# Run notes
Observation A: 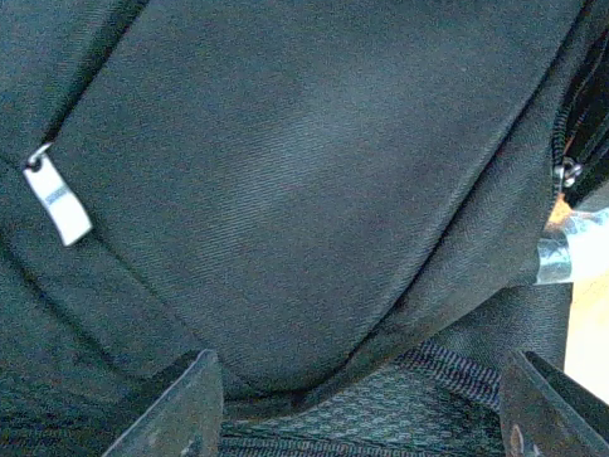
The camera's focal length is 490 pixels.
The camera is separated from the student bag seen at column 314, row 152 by 13.1 cm.
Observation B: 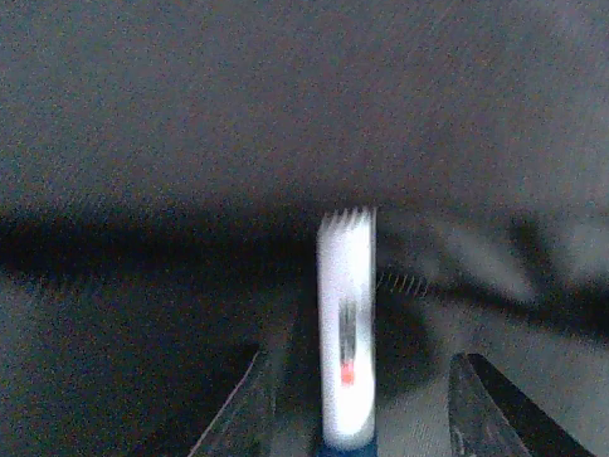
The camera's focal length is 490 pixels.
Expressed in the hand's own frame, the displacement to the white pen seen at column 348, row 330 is 0.3 cm left, 1.1 cm up and 0.2 cm forward.
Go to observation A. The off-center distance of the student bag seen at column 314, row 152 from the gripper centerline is 1.3 cm left.
